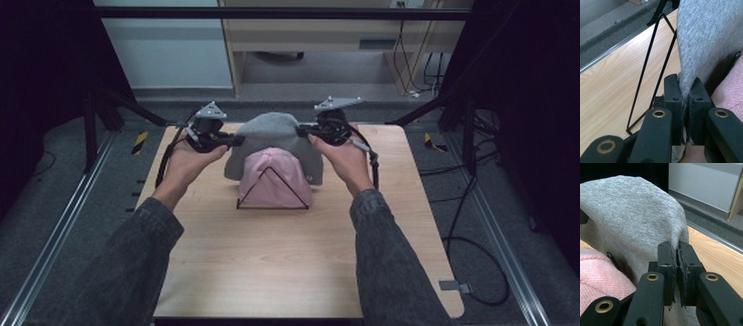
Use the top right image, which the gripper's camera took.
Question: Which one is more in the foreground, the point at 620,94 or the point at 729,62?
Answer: The point at 729,62.

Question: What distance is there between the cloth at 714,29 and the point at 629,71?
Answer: 0.284 metres.

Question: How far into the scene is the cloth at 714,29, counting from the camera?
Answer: 0.094 metres.

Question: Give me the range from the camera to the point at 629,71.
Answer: 0.360 metres.

